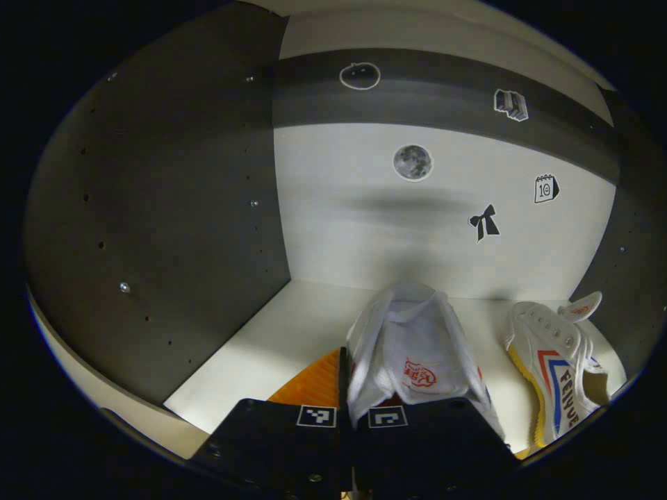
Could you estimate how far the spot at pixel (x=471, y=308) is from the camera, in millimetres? 223
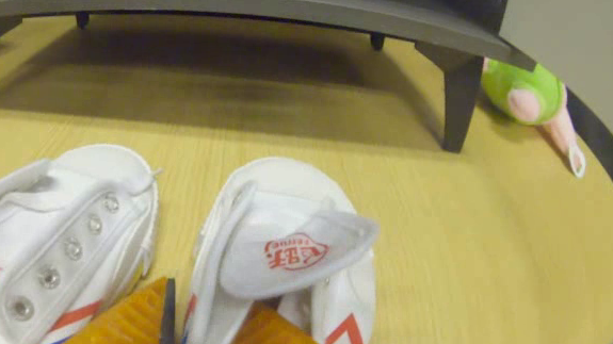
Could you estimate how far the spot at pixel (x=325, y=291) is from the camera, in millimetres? 136
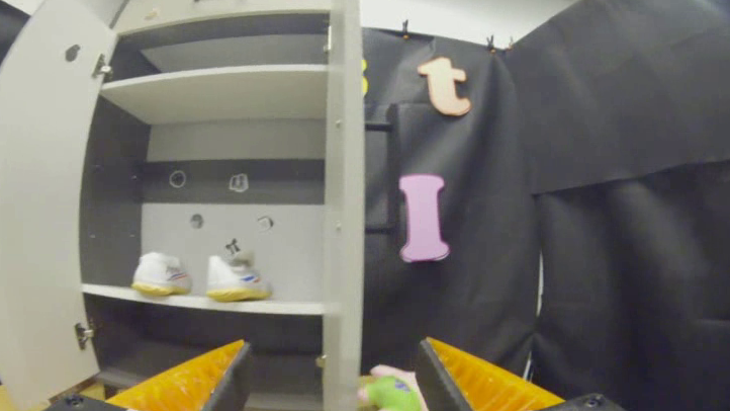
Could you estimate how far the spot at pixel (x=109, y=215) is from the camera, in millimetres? 538
